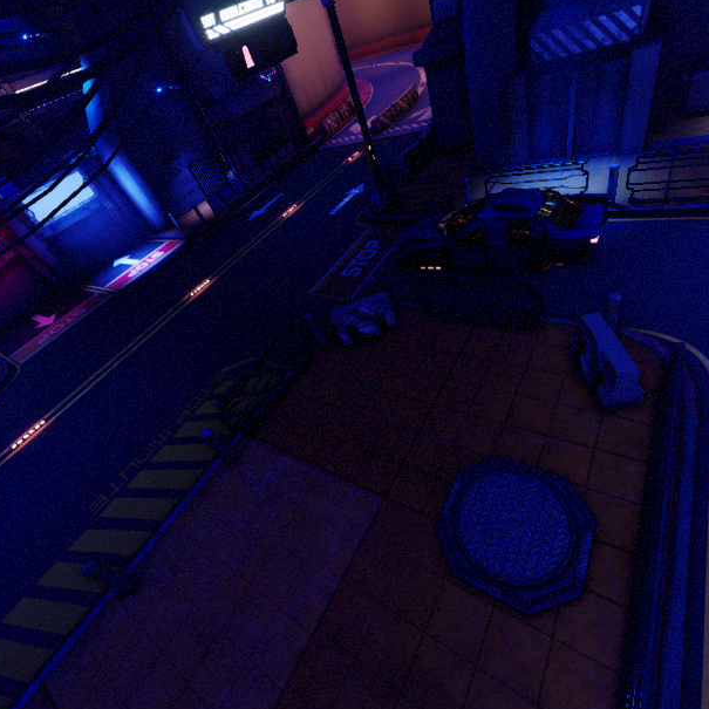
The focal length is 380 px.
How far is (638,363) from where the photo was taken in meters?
6.64

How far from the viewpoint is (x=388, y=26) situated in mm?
50308

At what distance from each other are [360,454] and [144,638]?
4547 millimetres

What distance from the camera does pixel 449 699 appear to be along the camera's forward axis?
14.7 feet

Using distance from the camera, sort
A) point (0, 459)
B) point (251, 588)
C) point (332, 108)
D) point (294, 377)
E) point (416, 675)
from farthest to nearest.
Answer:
point (332, 108) > point (0, 459) > point (294, 377) > point (251, 588) > point (416, 675)

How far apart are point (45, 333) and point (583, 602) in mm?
22253

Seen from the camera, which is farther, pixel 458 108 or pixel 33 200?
pixel 458 108

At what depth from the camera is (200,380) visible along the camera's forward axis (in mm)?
11091

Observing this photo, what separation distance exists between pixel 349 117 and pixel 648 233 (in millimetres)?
26323

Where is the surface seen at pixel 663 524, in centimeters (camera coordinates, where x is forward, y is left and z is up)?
(389, -326, -178)

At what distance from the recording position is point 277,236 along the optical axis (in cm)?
1706

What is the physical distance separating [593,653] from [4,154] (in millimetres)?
34236

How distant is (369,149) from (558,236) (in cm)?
822

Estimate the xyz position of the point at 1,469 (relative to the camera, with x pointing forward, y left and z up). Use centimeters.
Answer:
(1125, 1032, -336)

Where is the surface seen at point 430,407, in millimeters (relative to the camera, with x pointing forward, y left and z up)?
(7482, -1533, -1049)

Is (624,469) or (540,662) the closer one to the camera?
(540,662)

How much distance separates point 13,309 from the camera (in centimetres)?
2044

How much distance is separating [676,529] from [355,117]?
3212cm

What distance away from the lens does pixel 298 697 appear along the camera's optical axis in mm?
4974

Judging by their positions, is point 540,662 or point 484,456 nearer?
point 540,662

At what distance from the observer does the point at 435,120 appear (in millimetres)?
16384

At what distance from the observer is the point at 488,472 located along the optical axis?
605cm

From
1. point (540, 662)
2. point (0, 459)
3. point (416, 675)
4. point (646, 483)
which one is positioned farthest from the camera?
point (0, 459)
